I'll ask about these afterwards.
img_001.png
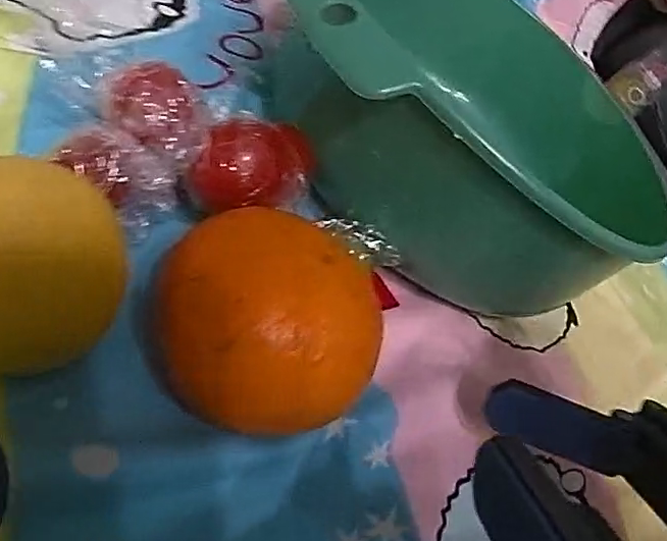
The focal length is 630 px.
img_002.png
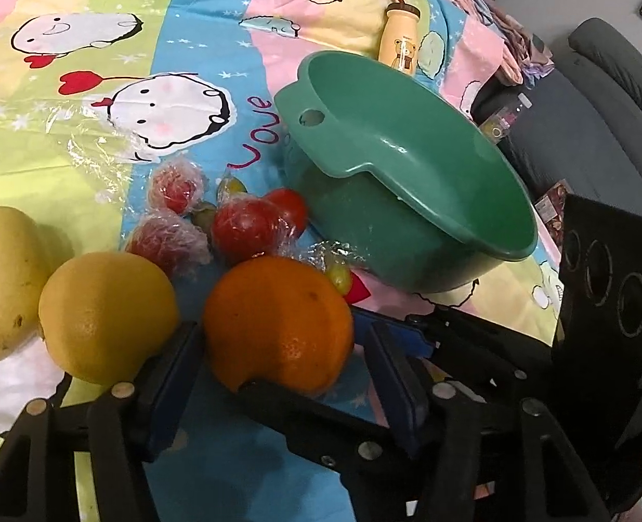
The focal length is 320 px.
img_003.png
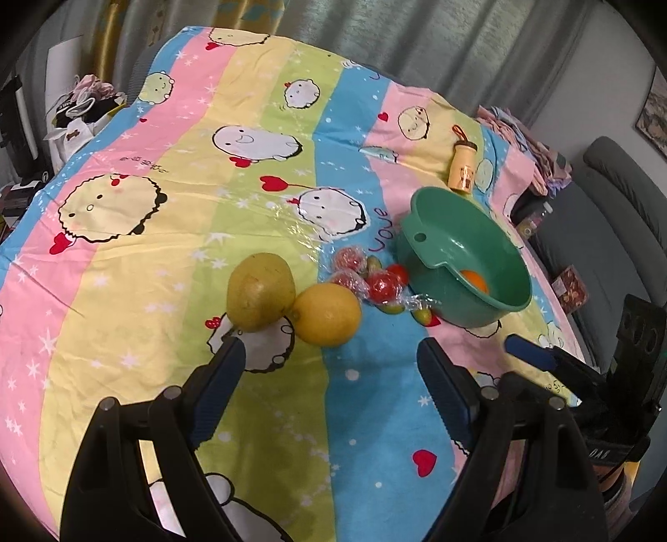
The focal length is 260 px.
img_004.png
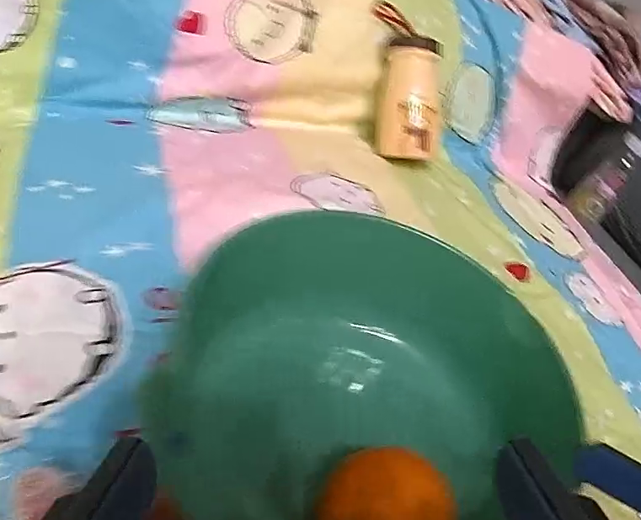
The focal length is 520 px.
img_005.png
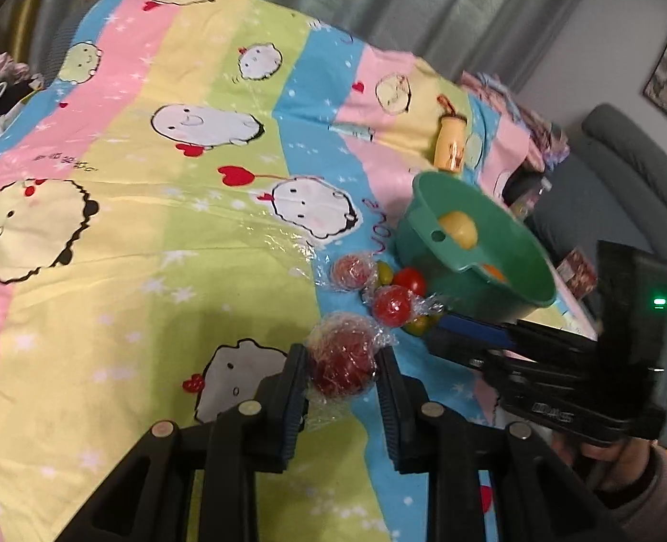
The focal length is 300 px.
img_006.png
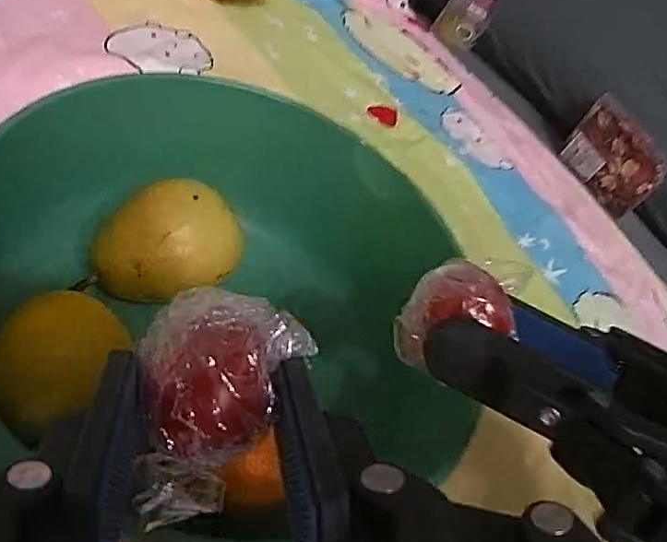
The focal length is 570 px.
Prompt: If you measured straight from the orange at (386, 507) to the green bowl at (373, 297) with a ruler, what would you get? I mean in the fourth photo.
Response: About 15 centimeters.

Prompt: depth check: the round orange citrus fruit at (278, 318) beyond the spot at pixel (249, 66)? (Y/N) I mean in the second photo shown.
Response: N.

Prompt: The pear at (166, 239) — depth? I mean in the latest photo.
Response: About 22 centimeters.

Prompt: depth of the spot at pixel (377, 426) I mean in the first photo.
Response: About 20 centimeters.

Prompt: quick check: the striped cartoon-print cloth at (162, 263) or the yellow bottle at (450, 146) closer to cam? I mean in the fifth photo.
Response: The striped cartoon-print cloth.

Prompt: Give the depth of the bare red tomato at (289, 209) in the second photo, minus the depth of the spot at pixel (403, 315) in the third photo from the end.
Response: -15 centimeters.

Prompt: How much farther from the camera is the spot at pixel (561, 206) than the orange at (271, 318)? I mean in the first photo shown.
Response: About 4 centimeters.

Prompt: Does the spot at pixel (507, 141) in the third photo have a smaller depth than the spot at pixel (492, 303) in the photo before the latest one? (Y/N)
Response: N.

